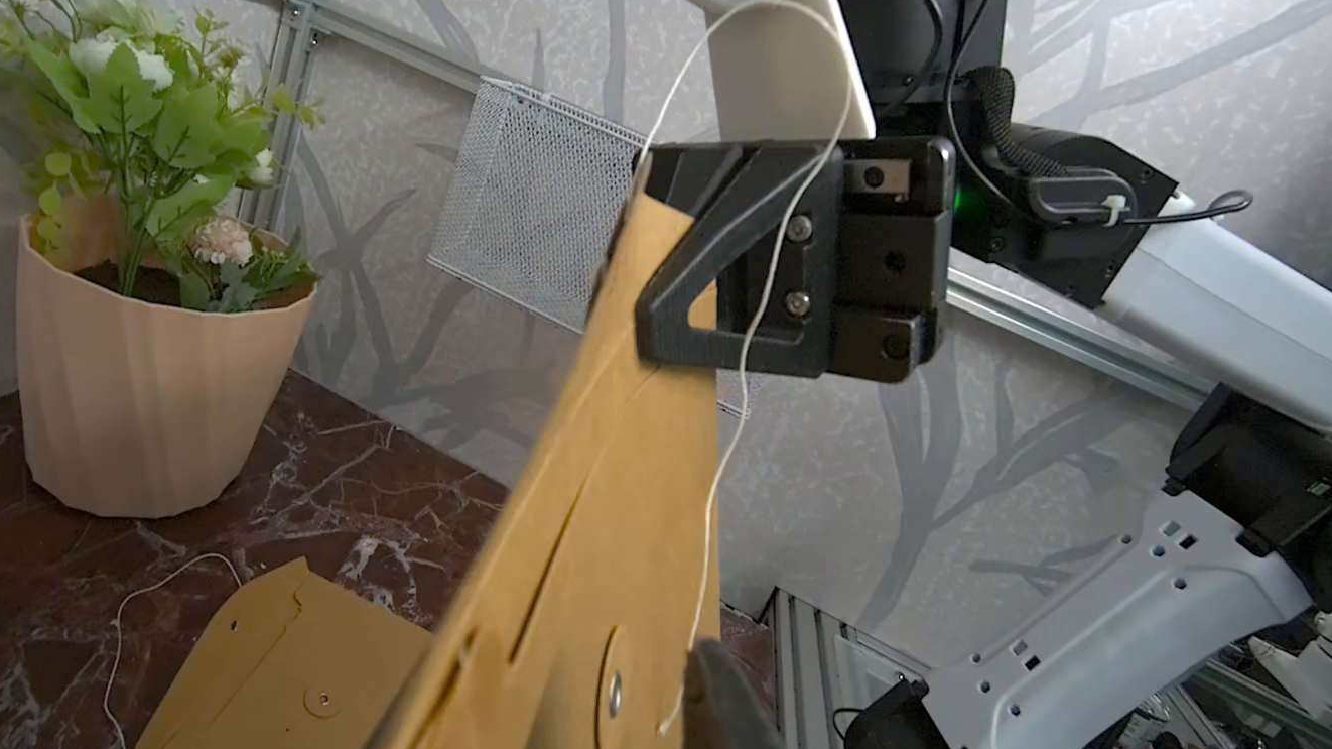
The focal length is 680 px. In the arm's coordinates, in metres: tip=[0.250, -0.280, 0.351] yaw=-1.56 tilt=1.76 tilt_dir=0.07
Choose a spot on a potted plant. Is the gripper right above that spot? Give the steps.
Potted plant: pixel (176, 313)
Where the gripper would land: (545, 744)
Error right in the image ≈ -0.224 m
Error up in the image ≈ 0.347 m
Image right, in the arm's axes = (cos(yaw), sin(yaw)) = (cos(-1.56), sin(-1.56)) = (0.011, -1.000)
Image up, in the arm's axes = (-sin(yaw), cos(yaw)) = (1.000, 0.011)
Move = error right × image right + error up × image up = -0.224 × (0.011, -1.000) + 0.347 × (1.000, 0.011) = (0.345, 0.228) m
New position = tip + move = (0.250, -0.280) + (0.345, 0.228) = (0.595, -0.052) m
Length of the move = √(0.345² + 0.228²) = 0.414 m
Lined up (within 0.02 m)? 0.414 ≥ 0.02, so no
